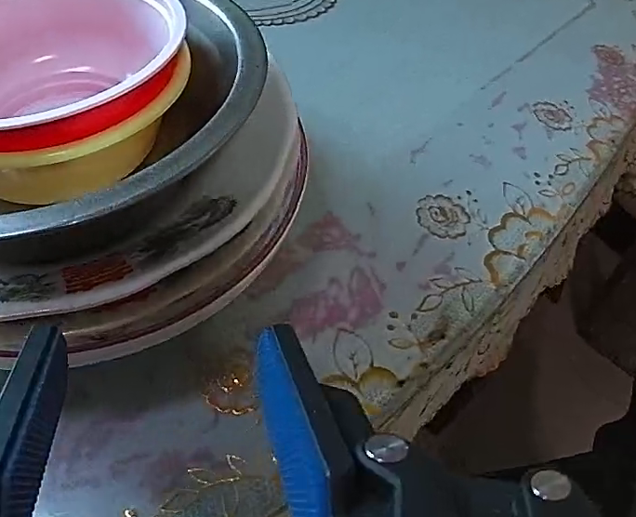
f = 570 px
Input: Depth comparison between the point at (187, 436) and the point at (401, 174): which is farther?
Output: The point at (401, 174)
Input: Compute the norm of the vector from the point at (401, 174) to the point at (187, 436). Use inches.
Output: Approximately 6.3 in
Input: Looking at this photo, what's the depth of the point at (192, 57) (inches)?
Output: Approximately 8.5 in
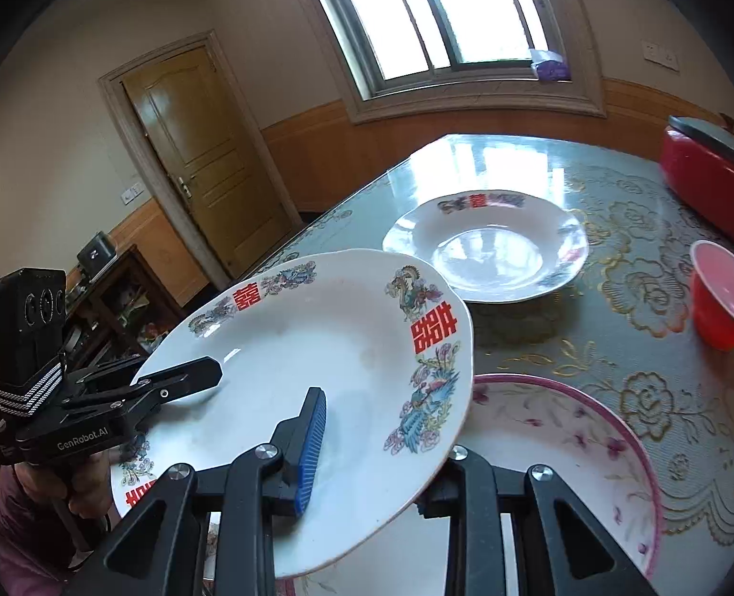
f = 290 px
Input: Depth comparison between the point at (441, 368) and the point at (251, 110): which is farther?
Output: The point at (251, 110)
Input: Compute the norm of the vector from the point at (397, 147) to the point at (251, 110). Use inches.
Output: Approximately 58.2 in
Input: Looking at this photo, what's the depth of the point at (562, 328) (inches)?
Output: Approximately 7.8 in
